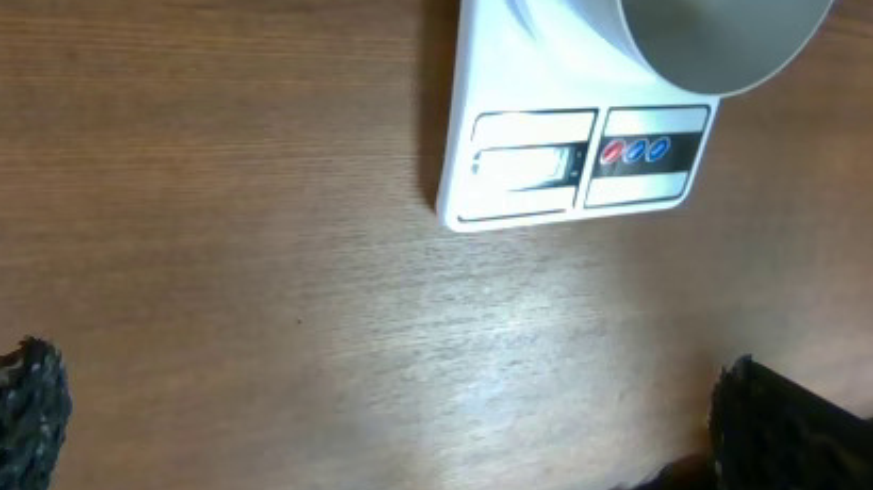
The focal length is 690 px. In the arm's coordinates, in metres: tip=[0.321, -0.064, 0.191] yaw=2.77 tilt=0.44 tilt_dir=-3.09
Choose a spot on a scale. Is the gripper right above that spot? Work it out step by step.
Scale: at (578, 135)
Where the gripper would land: (199, 101)
Offset right in the image ≈ 0.171 m
Offset up in the image ≈ -0.026 m
Image right, in the arm's axes = (cos(yaw), sin(yaw)) = (cos(2.77), sin(2.77)) = (-0.932, 0.363)
Image up, in the arm's axes = (-sin(yaw), cos(yaw)) = (-0.363, -0.932)
Move = offset right × image right + offset up × image up = 0.171 × (-0.932, 0.363) + (-0.026) × (-0.363, -0.932) = (-0.150, 0.086) m
New position = tip + move = (0.321, -0.064) + (-0.150, 0.086) = (0.171, 0.022) m
Length of the move = √((-0.150)² + 0.086²) = 0.173 m
Lined up (within 0.02 m)? 0.173 ≥ 0.02, so no
